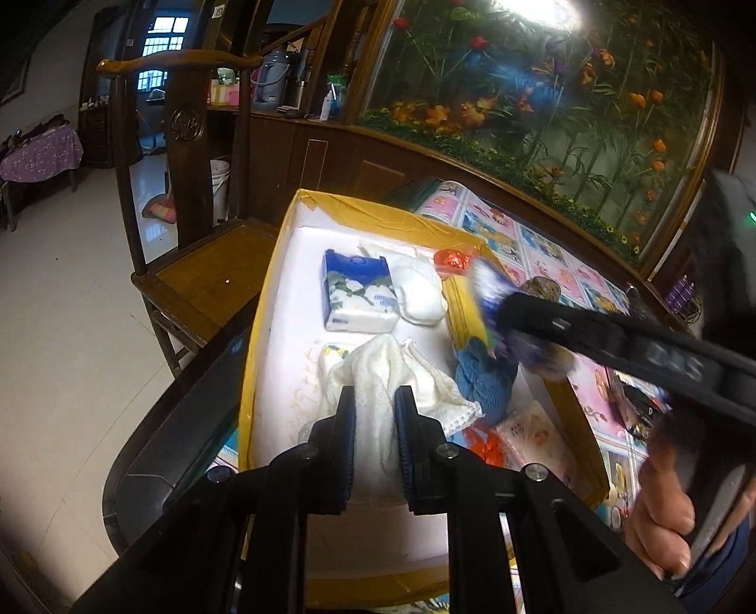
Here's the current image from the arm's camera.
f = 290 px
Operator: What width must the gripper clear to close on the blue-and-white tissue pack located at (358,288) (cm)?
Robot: about 5.5 cm
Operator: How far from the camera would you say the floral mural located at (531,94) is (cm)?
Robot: about 90.4 cm
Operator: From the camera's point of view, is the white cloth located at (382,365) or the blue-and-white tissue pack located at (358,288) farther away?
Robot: the blue-and-white tissue pack
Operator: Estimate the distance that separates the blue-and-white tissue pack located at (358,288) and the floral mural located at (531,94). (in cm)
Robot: about 143.1 cm
